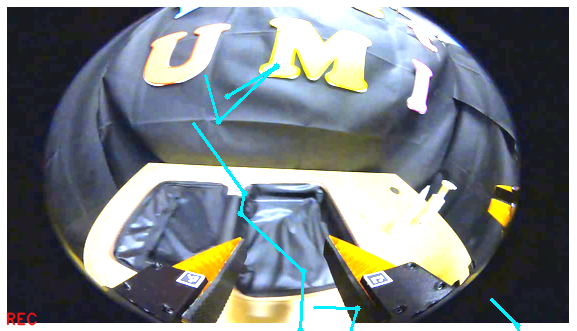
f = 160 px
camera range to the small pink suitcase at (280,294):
16.1 cm
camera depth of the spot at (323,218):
33.1 cm
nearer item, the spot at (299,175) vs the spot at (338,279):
the spot at (338,279)
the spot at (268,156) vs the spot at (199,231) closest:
the spot at (199,231)
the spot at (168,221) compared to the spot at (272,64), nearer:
the spot at (168,221)
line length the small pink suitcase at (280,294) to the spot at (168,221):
24.3 cm
